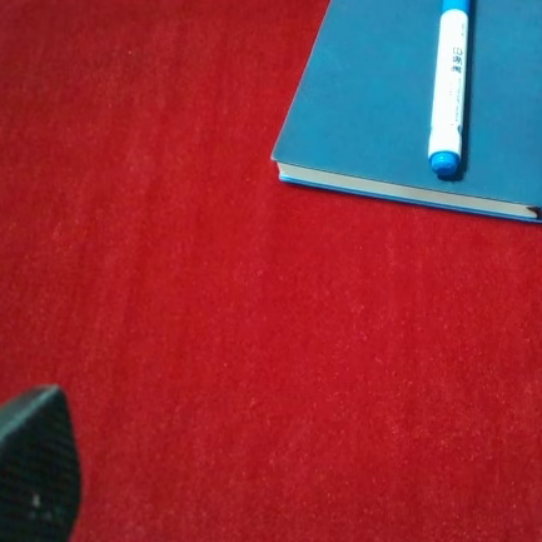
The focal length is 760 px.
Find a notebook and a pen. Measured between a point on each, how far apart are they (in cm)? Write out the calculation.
Notebook: pixel (357, 125), depth ≈ 41.6 cm
Pen: pixel (455, 21), depth ≈ 42.9 cm
Offset in the image plane ≈ 8.1 cm
Depth offset = 42.9 - 41.6 = 1.3 cm
Distance = √(offset in the image plane² + depth offset²) = √(8.1² + 1.3²) = 8.2 cm
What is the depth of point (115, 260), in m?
0.406
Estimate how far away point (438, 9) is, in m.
0.454
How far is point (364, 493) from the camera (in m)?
0.333
